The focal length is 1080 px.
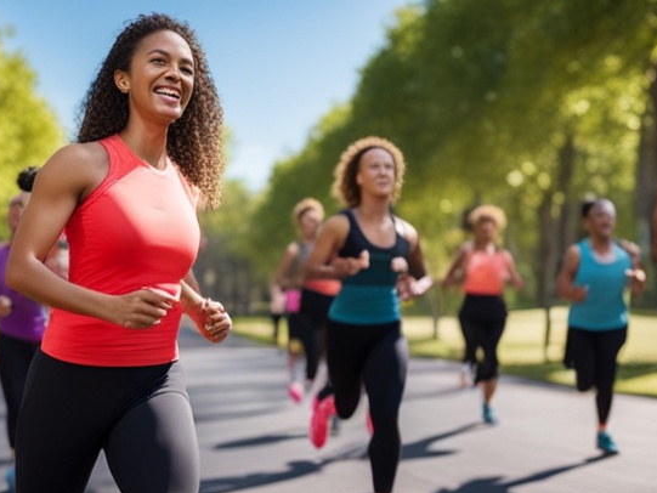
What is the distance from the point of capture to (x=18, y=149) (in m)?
39.0

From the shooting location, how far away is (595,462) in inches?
315

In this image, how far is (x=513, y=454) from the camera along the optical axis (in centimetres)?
841

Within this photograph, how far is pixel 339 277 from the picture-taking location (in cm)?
580

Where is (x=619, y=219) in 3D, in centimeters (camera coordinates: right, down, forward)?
(1575, -147, 6048)

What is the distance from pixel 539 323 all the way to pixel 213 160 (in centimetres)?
3666

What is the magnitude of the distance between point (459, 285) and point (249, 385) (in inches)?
183

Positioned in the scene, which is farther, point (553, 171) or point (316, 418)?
point (553, 171)

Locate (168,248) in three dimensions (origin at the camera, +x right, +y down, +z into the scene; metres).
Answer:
(-0.46, 0.01, 3.09)

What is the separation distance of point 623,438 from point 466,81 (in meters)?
23.6

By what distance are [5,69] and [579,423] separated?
1312 inches

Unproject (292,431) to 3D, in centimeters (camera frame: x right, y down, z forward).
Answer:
(-34, 171, 992)

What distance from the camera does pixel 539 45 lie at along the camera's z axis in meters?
22.5

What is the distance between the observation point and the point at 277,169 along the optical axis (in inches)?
2933

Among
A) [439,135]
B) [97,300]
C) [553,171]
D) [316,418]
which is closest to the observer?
[97,300]

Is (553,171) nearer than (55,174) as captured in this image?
No

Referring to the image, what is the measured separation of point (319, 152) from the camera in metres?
48.3

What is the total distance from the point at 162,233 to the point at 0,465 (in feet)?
18.1

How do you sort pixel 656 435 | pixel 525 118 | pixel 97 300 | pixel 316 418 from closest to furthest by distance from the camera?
pixel 97 300, pixel 316 418, pixel 656 435, pixel 525 118

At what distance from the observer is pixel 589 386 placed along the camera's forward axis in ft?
29.1

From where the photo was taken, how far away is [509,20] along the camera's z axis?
25.6 meters

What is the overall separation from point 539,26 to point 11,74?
24.7 m

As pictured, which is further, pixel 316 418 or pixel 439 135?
pixel 439 135
